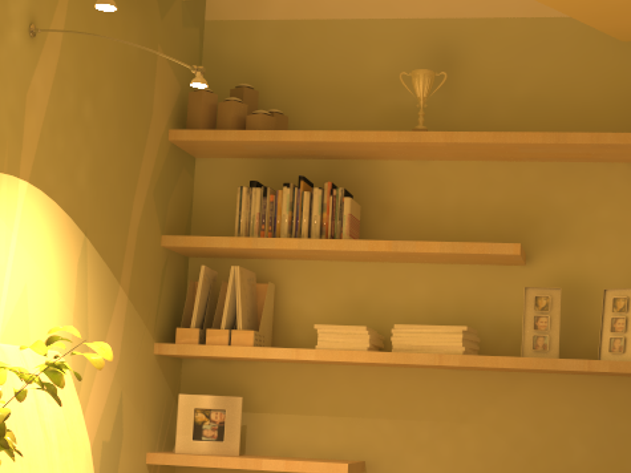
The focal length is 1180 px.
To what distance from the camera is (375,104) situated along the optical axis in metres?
4.63

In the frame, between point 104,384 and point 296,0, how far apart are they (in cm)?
176

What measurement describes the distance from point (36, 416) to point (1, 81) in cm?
91

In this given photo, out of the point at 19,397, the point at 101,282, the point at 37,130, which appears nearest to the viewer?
the point at 19,397

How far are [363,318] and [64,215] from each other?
1316 millimetres

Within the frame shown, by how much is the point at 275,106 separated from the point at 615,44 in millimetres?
1343

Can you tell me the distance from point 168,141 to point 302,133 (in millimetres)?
515

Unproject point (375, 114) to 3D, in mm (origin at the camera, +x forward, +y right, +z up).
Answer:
(4622, 235, 473)

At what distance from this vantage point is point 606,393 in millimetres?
4240

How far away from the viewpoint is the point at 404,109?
4598 mm

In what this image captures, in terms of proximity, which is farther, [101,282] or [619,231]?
[619,231]

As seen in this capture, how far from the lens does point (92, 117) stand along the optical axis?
3.85 m

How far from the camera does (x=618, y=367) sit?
3.95m

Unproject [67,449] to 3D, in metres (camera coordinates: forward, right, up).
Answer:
(3.31, -0.69, -0.59)

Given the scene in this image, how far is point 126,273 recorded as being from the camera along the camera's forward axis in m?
4.13

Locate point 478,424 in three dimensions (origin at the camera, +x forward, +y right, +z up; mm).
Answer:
(4336, 609, -701)

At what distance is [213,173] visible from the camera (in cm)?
475

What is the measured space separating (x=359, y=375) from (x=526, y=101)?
123 centimetres

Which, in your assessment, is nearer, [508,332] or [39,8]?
[39,8]

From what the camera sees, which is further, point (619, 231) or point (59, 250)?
point (619, 231)

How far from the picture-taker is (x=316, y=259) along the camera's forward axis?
4561 millimetres

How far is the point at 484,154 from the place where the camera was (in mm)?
4382

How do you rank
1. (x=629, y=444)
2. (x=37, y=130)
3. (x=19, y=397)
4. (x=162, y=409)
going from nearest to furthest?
(x=19, y=397), (x=37, y=130), (x=629, y=444), (x=162, y=409)
